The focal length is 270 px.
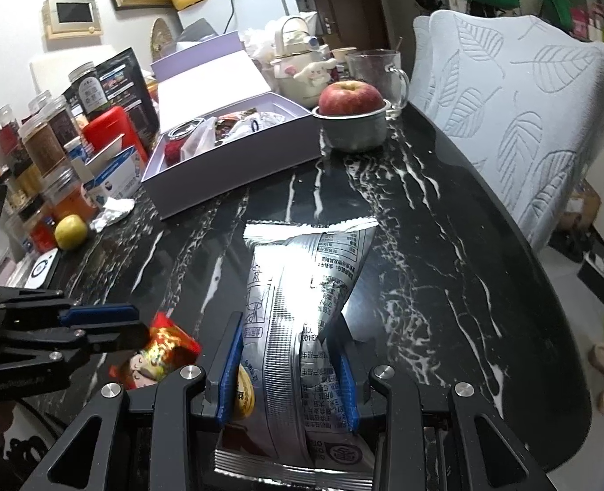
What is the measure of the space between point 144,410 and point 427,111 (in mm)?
645

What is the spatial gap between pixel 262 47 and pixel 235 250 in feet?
1.67

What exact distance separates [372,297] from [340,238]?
0.08 m

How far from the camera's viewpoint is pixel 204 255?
0.24 m

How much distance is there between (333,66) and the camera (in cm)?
43.3

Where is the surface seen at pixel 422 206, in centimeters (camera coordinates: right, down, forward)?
(10.8, -3.5, 22.7)

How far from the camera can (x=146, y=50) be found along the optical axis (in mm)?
723

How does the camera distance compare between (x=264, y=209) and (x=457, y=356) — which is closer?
(x=457, y=356)

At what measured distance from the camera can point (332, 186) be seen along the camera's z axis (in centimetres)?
27.7

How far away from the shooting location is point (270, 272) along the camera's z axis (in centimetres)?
10.0

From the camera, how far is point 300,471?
67 millimetres

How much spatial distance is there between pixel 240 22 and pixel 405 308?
122.2cm

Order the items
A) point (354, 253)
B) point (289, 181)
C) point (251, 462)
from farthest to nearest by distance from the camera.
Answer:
point (289, 181)
point (354, 253)
point (251, 462)

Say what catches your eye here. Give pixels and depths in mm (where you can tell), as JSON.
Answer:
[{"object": "silver foil snack bag", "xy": [306, 290], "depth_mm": 90}, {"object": "glass mug", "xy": [377, 73]}, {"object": "yellow fruit", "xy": [70, 232], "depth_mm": 300}, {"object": "leaf-patterned chair", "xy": [515, 113]}]

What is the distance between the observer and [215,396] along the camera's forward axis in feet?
0.22

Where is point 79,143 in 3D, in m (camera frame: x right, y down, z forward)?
(-0.362, -0.169, 0.314)

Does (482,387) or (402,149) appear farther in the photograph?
(402,149)

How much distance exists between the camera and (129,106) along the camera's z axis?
0.45 metres
